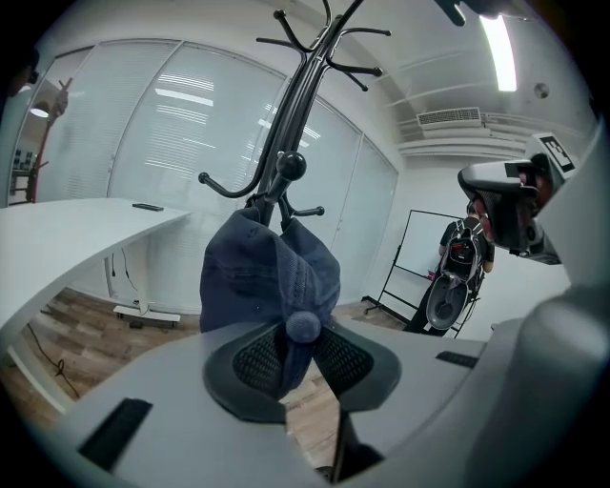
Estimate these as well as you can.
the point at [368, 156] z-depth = 1.589 metres
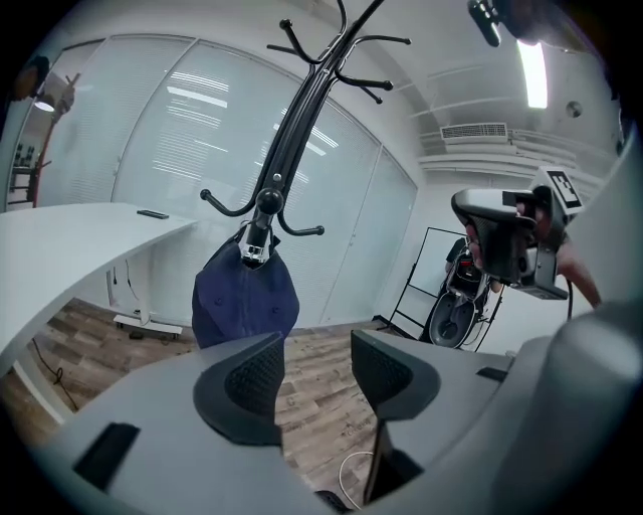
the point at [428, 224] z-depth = 1.984 metres
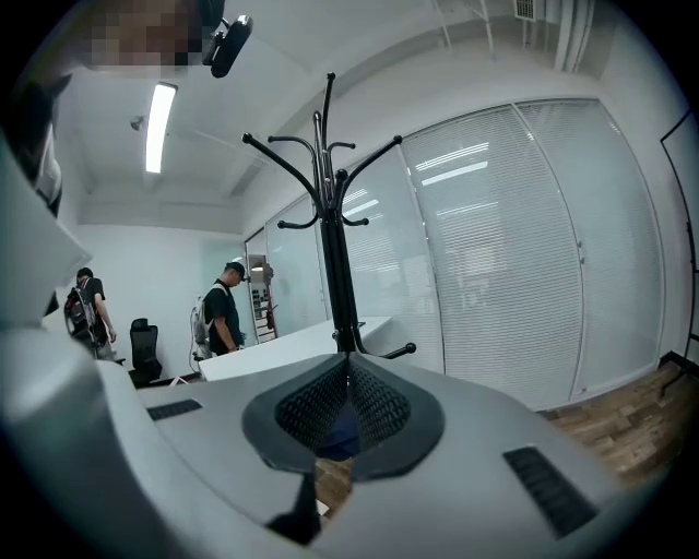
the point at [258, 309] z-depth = 2.872 metres
